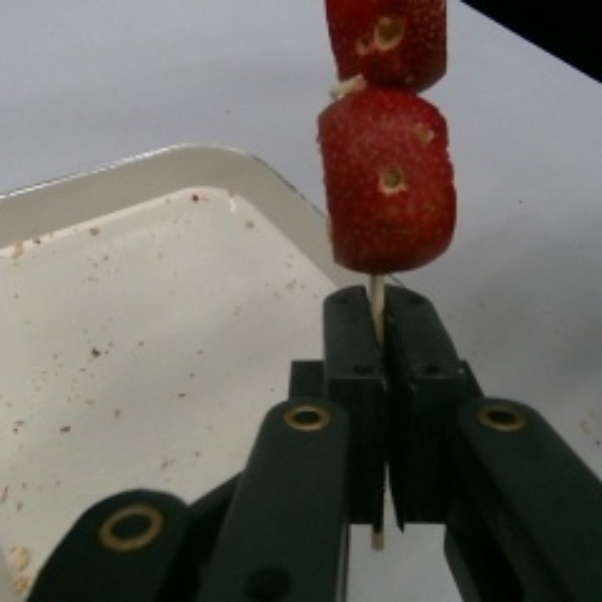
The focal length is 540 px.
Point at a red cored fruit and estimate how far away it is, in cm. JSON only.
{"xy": [385, 131], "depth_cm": 8.0}
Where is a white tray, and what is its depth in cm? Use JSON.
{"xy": [81, 317], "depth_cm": 18.0}
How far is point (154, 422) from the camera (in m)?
0.160
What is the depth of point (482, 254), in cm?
24.9
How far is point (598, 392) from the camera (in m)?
0.207
